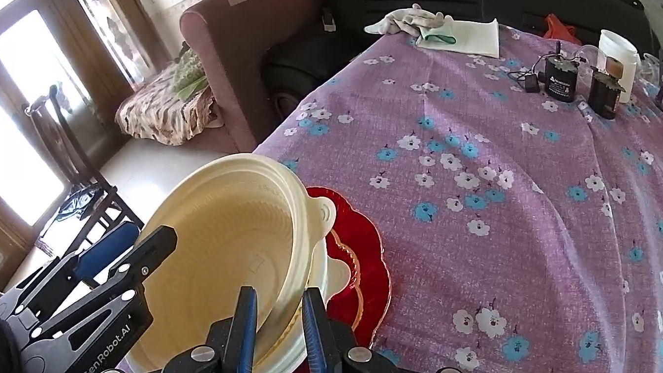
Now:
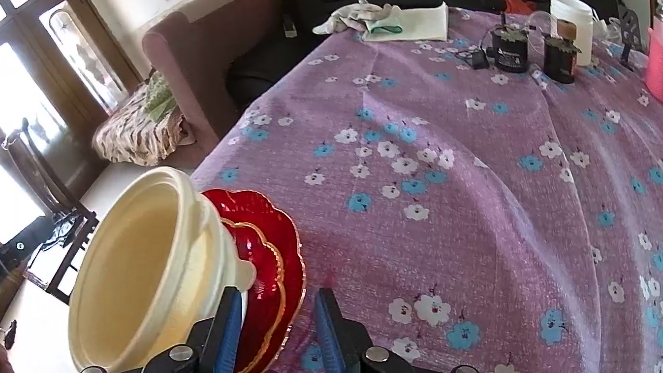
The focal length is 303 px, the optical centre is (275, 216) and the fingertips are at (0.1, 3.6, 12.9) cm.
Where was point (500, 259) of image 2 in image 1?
[549, 281]
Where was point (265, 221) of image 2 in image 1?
[340, 221]
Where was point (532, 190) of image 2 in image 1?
[577, 220]
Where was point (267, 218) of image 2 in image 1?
[342, 218]
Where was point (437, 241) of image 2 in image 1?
[497, 258]
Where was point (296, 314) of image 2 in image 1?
[380, 321]
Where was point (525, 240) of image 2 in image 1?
[573, 266]
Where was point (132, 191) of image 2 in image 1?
[198, 177]
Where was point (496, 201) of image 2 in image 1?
[550, 227]
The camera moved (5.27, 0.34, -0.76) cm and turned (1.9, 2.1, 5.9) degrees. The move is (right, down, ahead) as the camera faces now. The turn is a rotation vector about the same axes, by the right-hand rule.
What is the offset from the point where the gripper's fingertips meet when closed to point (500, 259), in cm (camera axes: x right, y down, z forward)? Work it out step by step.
Same point in image 1: (549, 281)
Lens distortion: too large to triangulate
Estimated depth ≈ 18.3 cm
Right of the camera ≈ 17.3 cm
Down from the camera ≈ 3.3 cm
Offset = (right, down, depth) - fingertips = (17.3, 3.3, 18.3) - (0.1, 3.6, 12.9) = (17.2, -0.3, 5.4) cm
Between the fingers? no
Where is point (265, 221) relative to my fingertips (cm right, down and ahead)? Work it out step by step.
Same point in image 1: (340, 221)
Lens distortion: small
With the camera's turn undone = (340, 221) rotated by (-1.9, -2.1, -5.9) degrees = (329, 225)
Disparity in x = 329 - 265 = 64 px
Pixels from centre = 329 - 275 = 54 px
Depth = (focal length × move right - pixels from centre × move ahead) / disparity = (303 × 5.27 - 54 × (-0.76)) / 64 = (1596.81 - (-41.04)) / 64 = 1637.85 / 64 = 25.6 cm
Right of the camera = (x - centre x) × depth / focal length = (265 - 275) × 25.6 / 303 = -0.8 cm
Down from the camera = (y - centre y) × depth / focal length = (221 - 216) × 25.6 / 303 = 0.4 cm
Offset = (right, down, depth) - fingertips = (-0.8, 0.4, 25.6) - (0.1, 3.6, 12.9) = (-0.9, -3.2, 12.7) cm
Between the fingers? no
